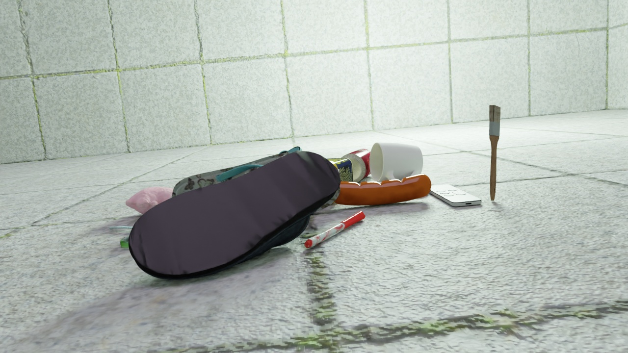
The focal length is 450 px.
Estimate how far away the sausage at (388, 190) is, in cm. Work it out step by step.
Edge pixels: (338, 195), (431, 186)
Physical size across the view ≈ 15.0 cm
Size in pixels = √((431 - 338)² + (195 - 186)²) = 93 px
Distance = focal length × physical size / size in pixels = 450 × 15.0 / 93 = 72.6 cm
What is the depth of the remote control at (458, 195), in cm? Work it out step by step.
Edge pixels: (433, 185), (477, 205)
Physical size across the view ≈ 8.0 cm
Size in pixels = √((477 - 433)² + (205 - 185)²) = 48 px
Distance = focal length × physical size / size in pixels = 450 × 8.0 / 48 = 75.0 cm
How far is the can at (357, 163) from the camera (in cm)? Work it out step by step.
Edge pixels: (359, 149), (359, 182)
Physical size across the view ≈ 7.2 cm
Size in pixels = 182 - 149 = 33 px
Distance = focal length × physical size / size in pixels = 450 × 7.2 / 33 = 98.2 cm
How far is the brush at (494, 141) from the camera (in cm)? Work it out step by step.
Edge pixels: (494, 104), (494, 200)
Physical size across the view ≈ 14.4 cm
Size in pixels = 200 - 104 = 96 px
Distance = focal length × physical size / size in pixels = 450 × 14.4 / 96 = 67.5 cm
